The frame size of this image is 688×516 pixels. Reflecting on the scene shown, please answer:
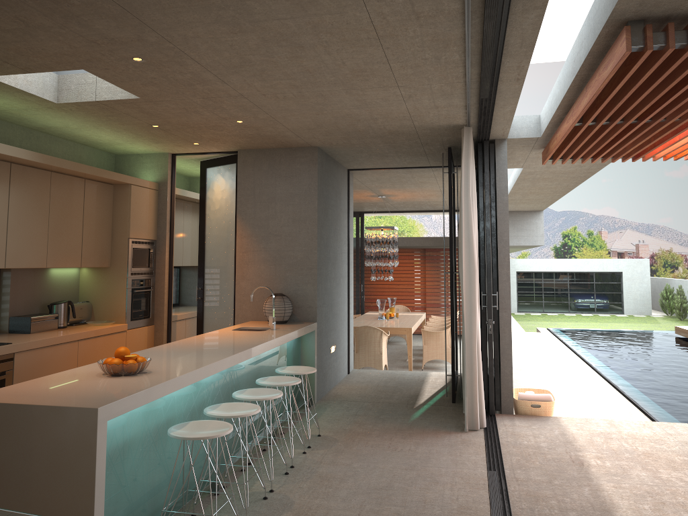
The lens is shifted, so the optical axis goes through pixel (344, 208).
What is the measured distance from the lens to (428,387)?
24.8 feet

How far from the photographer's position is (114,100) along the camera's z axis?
5019mm

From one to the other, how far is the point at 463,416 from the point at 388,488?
216cm

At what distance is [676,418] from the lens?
7.32 metres

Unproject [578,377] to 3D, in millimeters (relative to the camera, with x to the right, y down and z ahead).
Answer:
(3904, 2819, 9899)

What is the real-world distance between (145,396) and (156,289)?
423 cm

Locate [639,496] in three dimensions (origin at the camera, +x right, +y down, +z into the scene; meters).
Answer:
(2.04, 1.99, 4.09)

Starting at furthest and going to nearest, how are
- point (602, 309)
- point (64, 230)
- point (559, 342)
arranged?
1. point (602, 309)
2. point (559, 342)
3. point (64, 230)

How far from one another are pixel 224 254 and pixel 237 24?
450 centimetres

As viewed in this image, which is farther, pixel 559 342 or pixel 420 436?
pixel 559 342

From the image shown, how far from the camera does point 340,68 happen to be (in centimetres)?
419

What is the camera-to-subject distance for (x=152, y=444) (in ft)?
11.8

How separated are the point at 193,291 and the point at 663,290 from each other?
26040mm

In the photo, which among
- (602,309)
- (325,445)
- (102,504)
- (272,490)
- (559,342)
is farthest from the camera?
(602,309)

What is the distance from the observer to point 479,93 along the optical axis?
4802 millimetres

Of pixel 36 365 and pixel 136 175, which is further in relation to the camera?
pixel 136 175

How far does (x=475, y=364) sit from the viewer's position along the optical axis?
568 centimetres

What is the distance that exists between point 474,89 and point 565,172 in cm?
492

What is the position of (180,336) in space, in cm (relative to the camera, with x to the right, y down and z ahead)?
(-217, 171, 787)

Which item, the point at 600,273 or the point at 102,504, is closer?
the point at 102,504

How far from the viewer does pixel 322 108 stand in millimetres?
5282

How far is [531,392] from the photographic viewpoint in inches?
345

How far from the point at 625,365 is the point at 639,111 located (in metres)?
7.94
